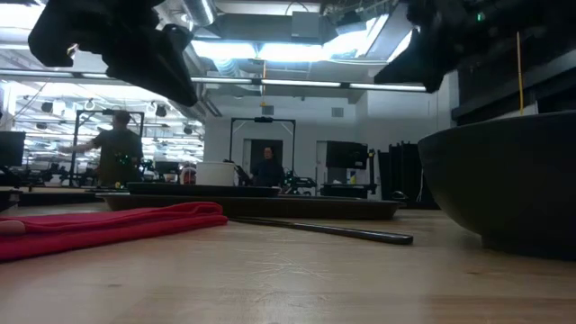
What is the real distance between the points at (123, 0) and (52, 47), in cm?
8.2
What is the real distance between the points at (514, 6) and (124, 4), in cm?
42.1
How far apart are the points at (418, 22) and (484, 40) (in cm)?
9.5
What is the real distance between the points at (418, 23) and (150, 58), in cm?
36.5
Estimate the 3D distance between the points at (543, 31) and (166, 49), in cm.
44.6
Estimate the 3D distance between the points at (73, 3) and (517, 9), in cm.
44.6
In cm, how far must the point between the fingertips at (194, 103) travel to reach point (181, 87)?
2.0
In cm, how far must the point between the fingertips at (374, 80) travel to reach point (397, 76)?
3.2
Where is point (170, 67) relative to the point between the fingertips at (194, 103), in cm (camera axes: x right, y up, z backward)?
-1.8, 3.1, 1.7
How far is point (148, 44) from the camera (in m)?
0.270
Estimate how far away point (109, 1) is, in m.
0.257
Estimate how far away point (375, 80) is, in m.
0.407
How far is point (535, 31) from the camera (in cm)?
37.6
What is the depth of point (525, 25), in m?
0.357
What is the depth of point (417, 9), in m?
0.400
